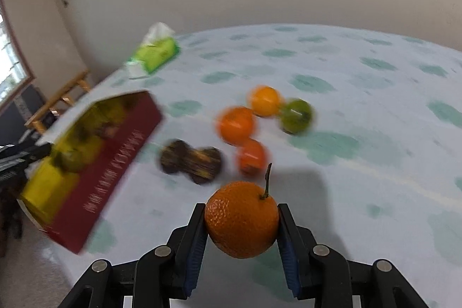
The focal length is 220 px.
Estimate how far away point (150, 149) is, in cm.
26.3
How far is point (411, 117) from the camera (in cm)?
19.4
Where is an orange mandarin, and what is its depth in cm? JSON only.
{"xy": [242, 223], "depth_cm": 9.5}
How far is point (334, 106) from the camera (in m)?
0.24
